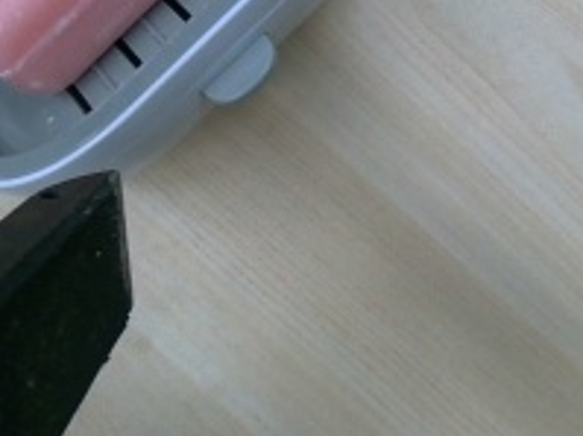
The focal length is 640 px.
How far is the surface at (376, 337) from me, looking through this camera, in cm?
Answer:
I'd estimate 19.8 cm.
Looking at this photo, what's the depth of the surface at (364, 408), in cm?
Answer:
About 19.9 cm.
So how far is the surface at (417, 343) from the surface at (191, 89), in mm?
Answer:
The distance is about 104 mm.
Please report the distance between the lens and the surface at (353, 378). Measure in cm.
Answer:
19.9 cm, roughly.
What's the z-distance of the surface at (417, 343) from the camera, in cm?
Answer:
The camera is 19.7 cm from the surface at (417, 343).
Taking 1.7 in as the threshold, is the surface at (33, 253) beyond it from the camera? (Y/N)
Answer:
Y
